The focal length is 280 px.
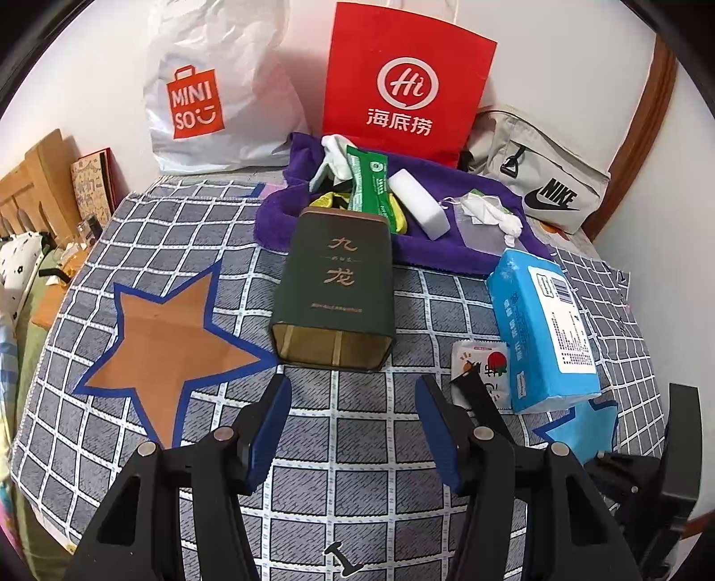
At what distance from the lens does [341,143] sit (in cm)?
28.4

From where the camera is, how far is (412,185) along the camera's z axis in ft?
0.93

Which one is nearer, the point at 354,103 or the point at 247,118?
the point at 247,118

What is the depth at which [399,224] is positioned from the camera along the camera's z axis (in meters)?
0.28

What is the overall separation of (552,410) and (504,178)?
372 mm

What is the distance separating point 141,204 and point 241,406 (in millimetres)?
319

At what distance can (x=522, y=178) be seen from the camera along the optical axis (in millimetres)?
366

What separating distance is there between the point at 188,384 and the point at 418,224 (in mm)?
273

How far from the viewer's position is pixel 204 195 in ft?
1.00

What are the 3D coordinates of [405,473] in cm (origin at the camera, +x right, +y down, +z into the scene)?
(3.8, 11.7, 17.0)

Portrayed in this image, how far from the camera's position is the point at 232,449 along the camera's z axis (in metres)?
0.07

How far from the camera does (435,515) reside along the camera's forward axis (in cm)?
15.3

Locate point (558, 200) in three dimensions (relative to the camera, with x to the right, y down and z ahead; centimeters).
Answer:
(38.2, -20.5, 37.5)

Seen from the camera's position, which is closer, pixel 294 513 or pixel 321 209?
pixel 294 513

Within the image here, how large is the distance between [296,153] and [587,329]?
47.4 centimetres

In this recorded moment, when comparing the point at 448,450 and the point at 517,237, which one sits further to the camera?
the point at 517,237

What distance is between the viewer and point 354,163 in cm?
28.5

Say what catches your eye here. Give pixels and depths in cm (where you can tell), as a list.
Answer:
- red paper bag [402, 85]: 28.3 cm
- purple towel [447, 255]: 26.4 cm
- grey Nike pouch [541, 179]: 35.5 cm
- white Miniso bag [210, 90]
- green sachet [371, 188]: 27.9 cm
- dark green tin [335, 291]: 17.4 cm
